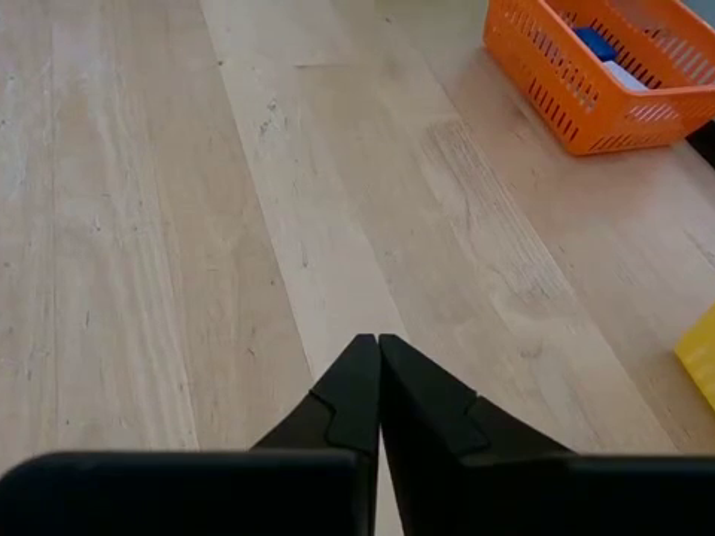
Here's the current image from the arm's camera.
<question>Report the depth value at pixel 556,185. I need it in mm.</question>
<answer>290 millimetres</answer>
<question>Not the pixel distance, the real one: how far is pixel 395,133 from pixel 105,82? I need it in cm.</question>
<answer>17.0 centimetres</answer>
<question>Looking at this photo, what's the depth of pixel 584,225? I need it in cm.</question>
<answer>27.6 centimetres</answer>
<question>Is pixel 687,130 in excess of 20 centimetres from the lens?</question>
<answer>Yes</answer>
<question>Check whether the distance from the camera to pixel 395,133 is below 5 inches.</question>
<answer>No</answer>
